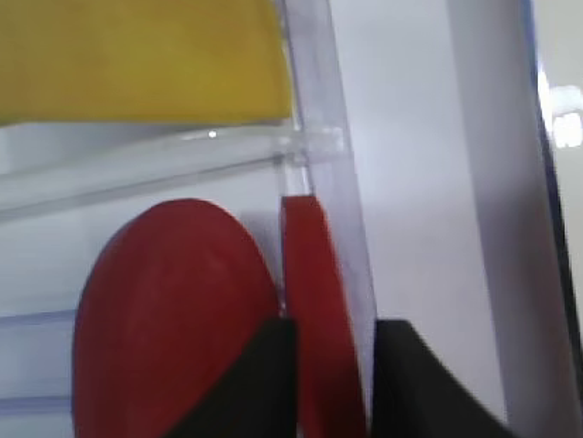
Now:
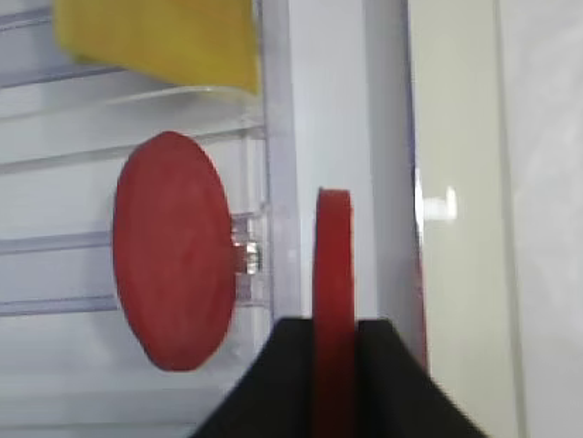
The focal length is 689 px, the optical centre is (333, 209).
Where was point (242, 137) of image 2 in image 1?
[277, 166]
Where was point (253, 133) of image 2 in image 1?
[291, 159]
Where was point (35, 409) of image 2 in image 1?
out of view
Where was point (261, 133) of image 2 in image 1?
[302, 158]
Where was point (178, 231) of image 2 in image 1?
[195, 354]
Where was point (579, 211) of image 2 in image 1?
out of view
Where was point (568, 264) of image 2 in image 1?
out of view
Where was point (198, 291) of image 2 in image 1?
hidden
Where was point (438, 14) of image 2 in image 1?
out of view
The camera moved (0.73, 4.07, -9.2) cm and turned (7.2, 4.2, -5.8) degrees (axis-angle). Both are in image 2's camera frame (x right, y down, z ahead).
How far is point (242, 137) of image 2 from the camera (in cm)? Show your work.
In image 1: (277, 166)
Lens distortion: small
Corrected for the turn = (277, 166) rotated by (-7.2, -4.2, 5.8) degrees = (226, 245)
Parallax in y = 245 - 137 = 108 px
Pixels from centre = 245 - 209 = 36 px
Depth = (focal length * move down - pixels from centre * move ahead) / parallax = (689 * 4.07 - 36 * (-9.2)) / 108 = (2804.23 - (-331.2)) / 108 = 3135.43 / 108 = 29.0 cm
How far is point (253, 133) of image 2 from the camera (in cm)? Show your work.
In image 1: (291, 159)
Lens distortion: small
Corrected for the turn = (291, 159) rotated by (-7.2, -4.2, 5.8) degrees = (241, 239)
Parallax in y = 239 - 133 = 106 px
Pixels from centre = 239 - 209 = 30 px
Depth = (focal length * move down - pixels from centre * move ahead) / parallax = (689 * 4.07 - 30 * (-9.2)) / 106 = (2804.23 - (-276)) / 106 = 3080.23 / 106 = 29.1 cm
